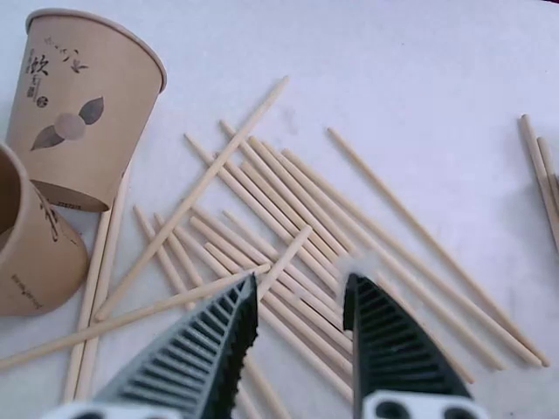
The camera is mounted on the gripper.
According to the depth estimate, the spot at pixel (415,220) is 22 cm from the camera.
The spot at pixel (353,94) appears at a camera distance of 24 cm.
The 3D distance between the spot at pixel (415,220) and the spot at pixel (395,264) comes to 3 cm.
